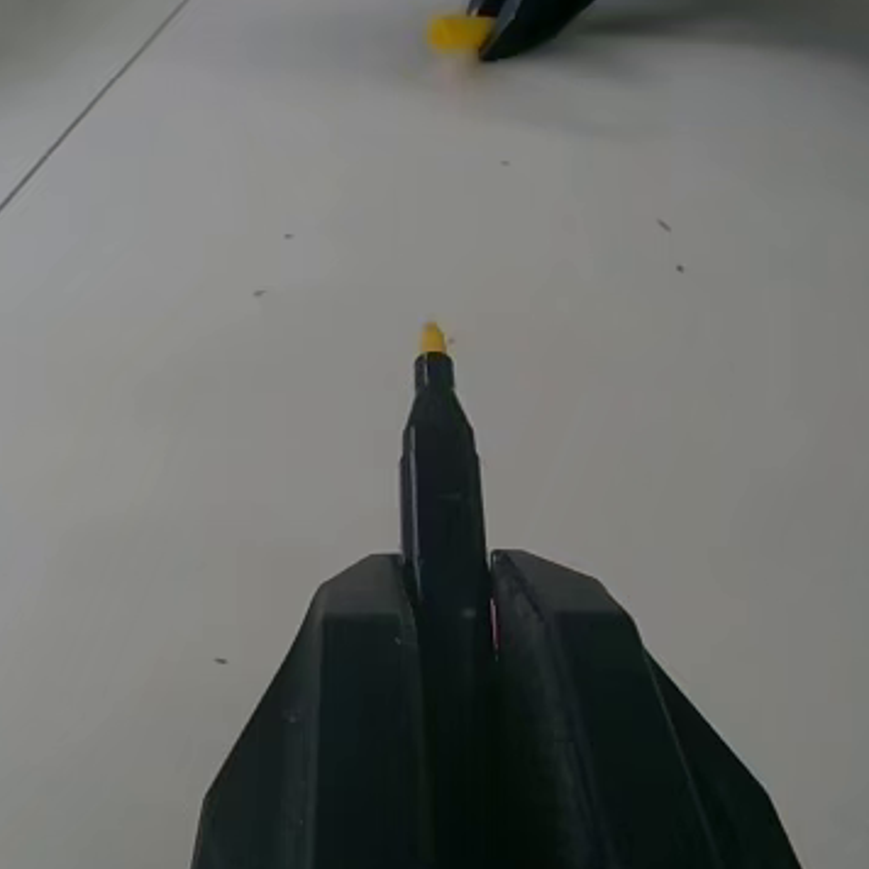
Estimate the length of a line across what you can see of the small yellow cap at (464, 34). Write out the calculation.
Real size ≈ 2.4 cm
Opposite edges: (428, 34), (489, 34)
Size in pixels = 489 - 428 = 61 px
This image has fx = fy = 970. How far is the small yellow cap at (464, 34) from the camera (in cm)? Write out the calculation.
Depth = focal length × real size / size in pixels = 970 × 2.4 / 61 = 38.2 cm
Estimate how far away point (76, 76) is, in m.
0.38
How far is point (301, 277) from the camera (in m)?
0.29
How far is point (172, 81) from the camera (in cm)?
36.9
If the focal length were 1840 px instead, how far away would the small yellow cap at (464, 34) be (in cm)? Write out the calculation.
Depth = focal length × real size / size in pixels = 1840 × 2.4 / 61 = 72.4 cm
